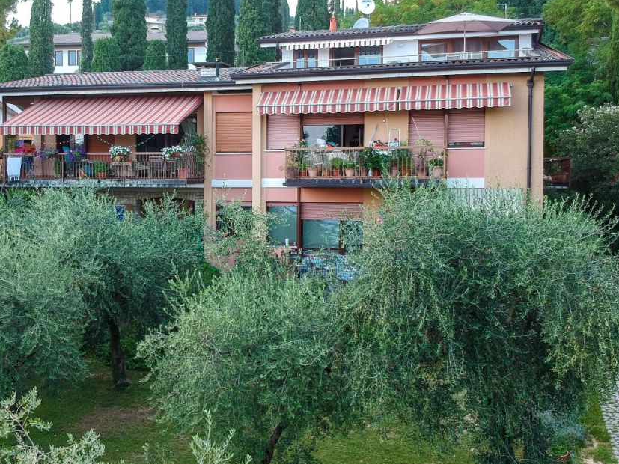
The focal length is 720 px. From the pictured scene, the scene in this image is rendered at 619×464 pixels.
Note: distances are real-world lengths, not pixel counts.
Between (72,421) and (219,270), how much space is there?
5.84m

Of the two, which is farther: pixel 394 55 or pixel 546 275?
pixel 394 55

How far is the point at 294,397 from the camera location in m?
11.8

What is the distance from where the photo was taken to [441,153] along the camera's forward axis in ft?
76.9

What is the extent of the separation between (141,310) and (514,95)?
13.4 metres

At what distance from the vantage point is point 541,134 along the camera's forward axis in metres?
23.4

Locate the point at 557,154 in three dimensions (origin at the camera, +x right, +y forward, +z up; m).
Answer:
(10.85, 32.51, 3.43)

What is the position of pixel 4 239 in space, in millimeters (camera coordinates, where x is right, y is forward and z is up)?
(-6854, 15563, -164)

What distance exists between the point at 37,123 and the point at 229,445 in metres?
17.7

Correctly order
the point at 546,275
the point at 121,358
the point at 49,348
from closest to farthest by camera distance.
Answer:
the point at 546,275 < the point at 49,348 < the point at 121,358

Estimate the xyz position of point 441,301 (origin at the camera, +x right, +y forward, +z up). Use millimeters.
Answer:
(1949, 10916, -1027)

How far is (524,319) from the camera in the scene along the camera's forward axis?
11645 mm

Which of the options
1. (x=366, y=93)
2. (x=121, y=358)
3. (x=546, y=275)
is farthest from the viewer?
(x=366, y=93)

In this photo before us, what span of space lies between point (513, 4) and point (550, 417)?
130ft

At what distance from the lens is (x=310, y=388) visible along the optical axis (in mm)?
12049

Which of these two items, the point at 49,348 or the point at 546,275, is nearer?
the point at 546,275

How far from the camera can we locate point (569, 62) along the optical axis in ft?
72.4

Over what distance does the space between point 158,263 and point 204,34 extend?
55.7 m

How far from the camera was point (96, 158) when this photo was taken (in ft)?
90.2

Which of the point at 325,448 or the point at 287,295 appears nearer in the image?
the point at 287,295

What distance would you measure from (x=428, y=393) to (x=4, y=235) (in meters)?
10.7

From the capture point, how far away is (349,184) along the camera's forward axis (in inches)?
921

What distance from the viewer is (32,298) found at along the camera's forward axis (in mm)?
14446
